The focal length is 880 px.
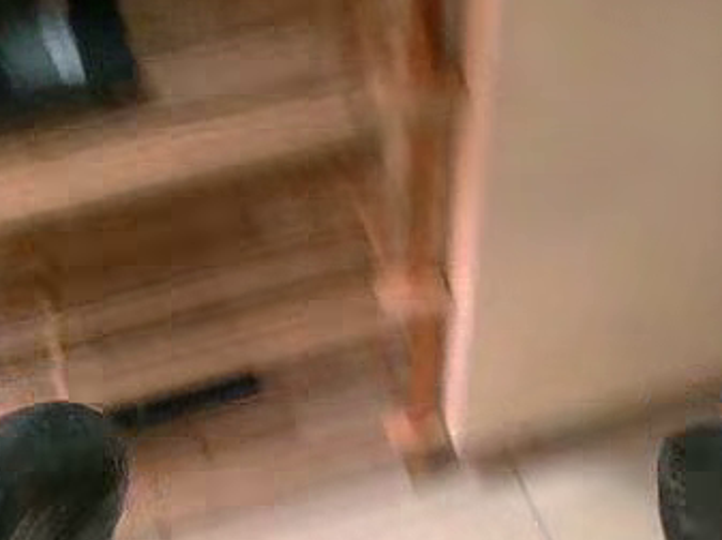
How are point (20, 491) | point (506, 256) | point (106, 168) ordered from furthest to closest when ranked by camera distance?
point (506, 256)
point (106, 168)
point (20, 491)

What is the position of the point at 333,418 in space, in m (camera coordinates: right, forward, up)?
(-0.029, 0.894, -0.156)

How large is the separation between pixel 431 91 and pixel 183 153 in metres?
0.153

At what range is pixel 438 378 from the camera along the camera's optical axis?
0.821 m

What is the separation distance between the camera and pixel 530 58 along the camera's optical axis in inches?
20.36

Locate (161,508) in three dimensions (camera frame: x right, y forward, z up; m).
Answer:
(-0.202, 0.857, -0.244)

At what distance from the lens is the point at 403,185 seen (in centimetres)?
64.4

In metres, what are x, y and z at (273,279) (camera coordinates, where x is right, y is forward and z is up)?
(-0.078, 0.778, -0.010)

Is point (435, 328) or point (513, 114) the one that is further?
point (435, 328)

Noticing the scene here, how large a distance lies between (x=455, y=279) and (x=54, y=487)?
0.627 m

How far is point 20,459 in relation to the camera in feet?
0.250

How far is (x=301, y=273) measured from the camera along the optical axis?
772 millimetres

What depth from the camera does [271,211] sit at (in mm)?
813

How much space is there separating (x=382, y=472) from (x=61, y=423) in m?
0.812

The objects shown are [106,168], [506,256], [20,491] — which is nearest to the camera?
[20,491]

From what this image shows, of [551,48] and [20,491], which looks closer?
[20,491]

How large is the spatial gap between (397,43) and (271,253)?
0.288 meters

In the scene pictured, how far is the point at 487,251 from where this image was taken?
0.647m

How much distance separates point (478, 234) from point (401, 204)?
0.248ft

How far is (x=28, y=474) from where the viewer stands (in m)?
0.075

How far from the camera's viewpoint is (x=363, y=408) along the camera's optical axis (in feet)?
2.940

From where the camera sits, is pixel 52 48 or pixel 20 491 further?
pixel 52 48

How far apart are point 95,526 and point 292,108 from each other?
17.60 inches
